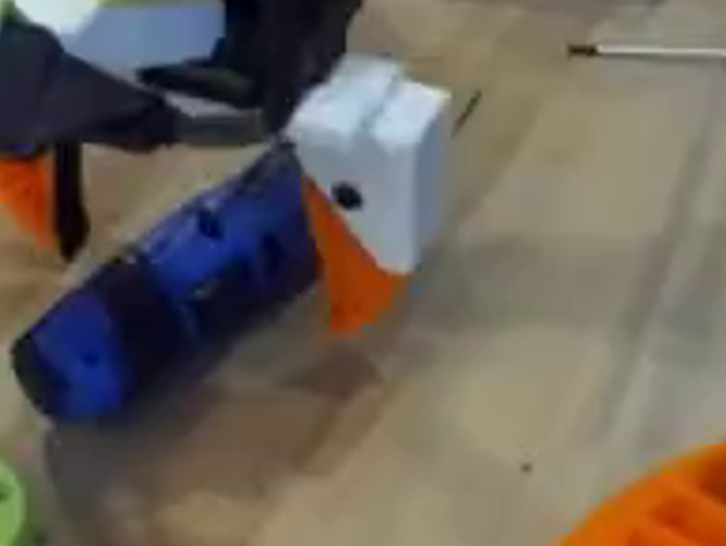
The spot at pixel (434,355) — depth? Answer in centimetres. approximately 50.7 cm
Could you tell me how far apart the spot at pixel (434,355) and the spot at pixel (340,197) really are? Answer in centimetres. approximately 9.2 cm
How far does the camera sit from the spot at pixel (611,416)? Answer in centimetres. approximately 47.7 cm
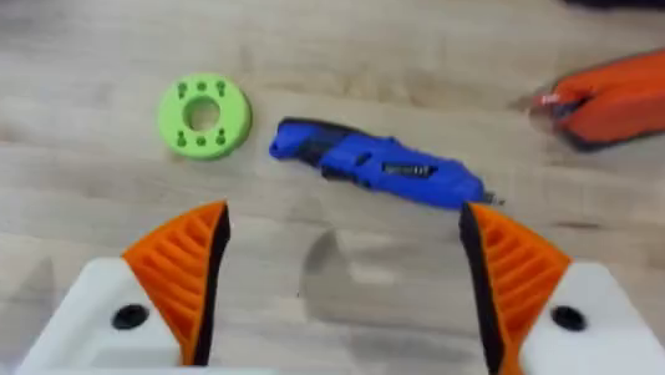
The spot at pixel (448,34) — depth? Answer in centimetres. approximately 48.0 cm
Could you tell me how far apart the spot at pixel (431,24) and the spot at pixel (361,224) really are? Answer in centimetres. approximately 22.6 cm
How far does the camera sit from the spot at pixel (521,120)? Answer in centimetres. approximately 46.0 cm
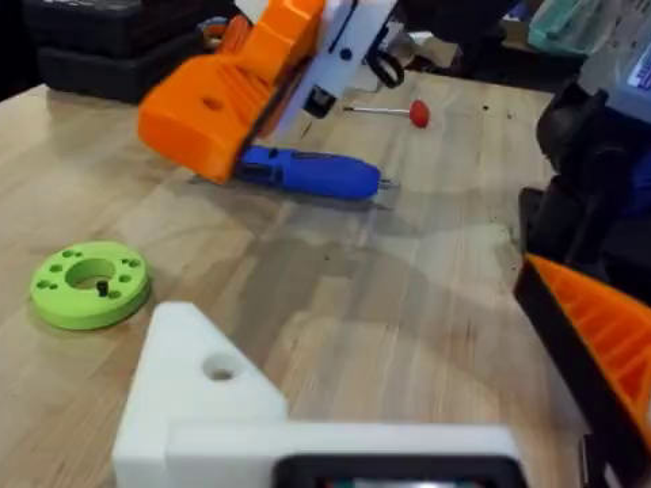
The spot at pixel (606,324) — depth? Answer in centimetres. approximately 17.6 cm
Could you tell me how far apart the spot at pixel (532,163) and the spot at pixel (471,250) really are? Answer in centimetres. approximately 23.6 cm
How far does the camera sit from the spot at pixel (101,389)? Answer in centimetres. approximately 31.7 cm
